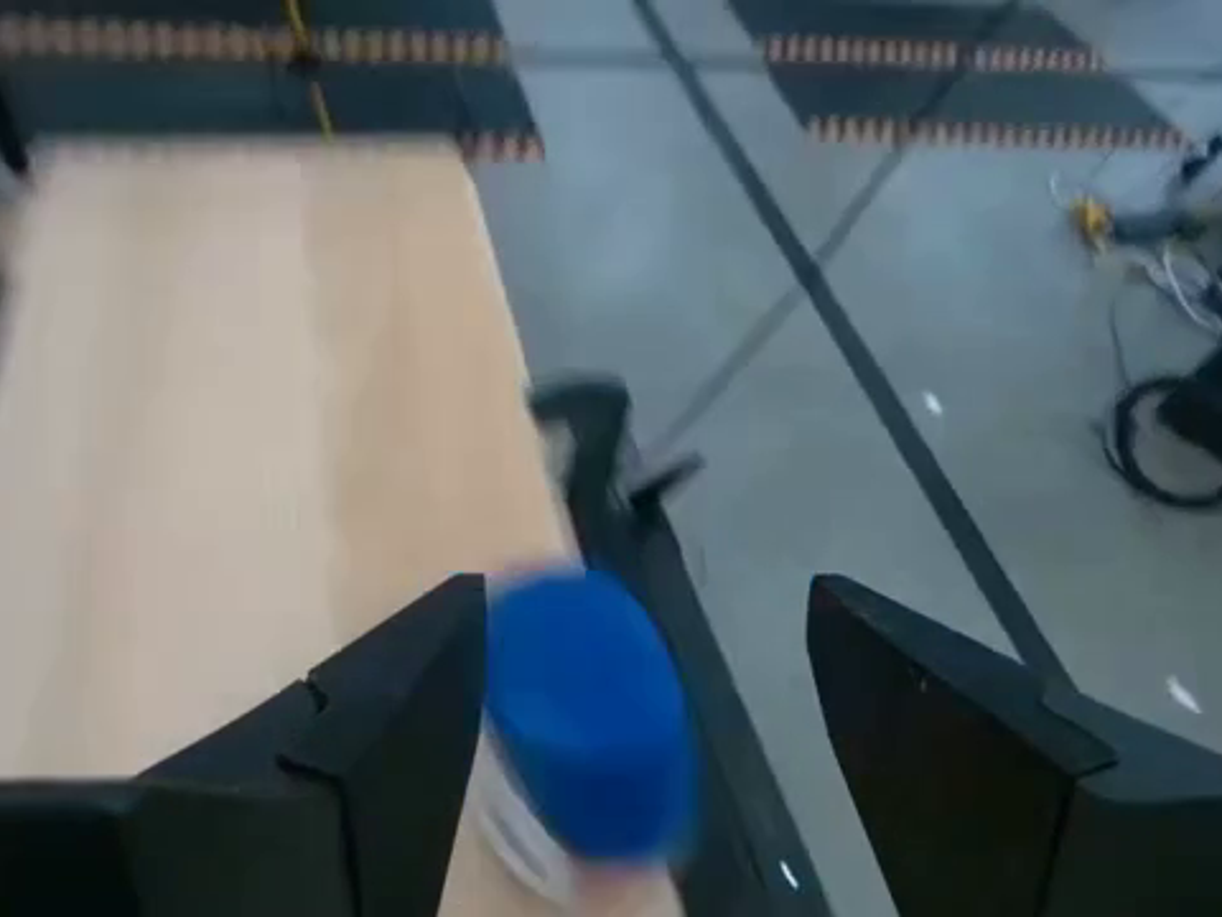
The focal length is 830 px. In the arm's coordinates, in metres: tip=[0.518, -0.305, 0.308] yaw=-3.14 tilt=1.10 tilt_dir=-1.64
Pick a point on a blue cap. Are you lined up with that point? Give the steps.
Blue cap: pixel (586, 709)
Going straight down, the gripper lands at: (591, 789)
Gap right in the picture ≈ -0.002 m
Gap up in the picture ≈ 0.014 m
Picture right, in the arm's axes = (cos(yaw), sin(yaw)) = (cos(-3.14), sin(-3.14)) = (-1.000, -0.002)
Picture up, in the arm's axes = (-sin(yaw), cos(yaw)) = (0.002, -1.000)
Move = gap right × picture right + gap up × picture up = -0.002 × (-1.000, -0.002) + 0.014 × (0.002, -1.000) = (0.002, -0.014) m
Target = tip + move = (0.518, -0.305) + (0.002, -0.014) = (0.520, -0.319) m
Distance to move = √(0.002² + (-0.014)²) = 0.014 m
Lined up (within 0.02 m)? 0.014 < 0.02, so yes
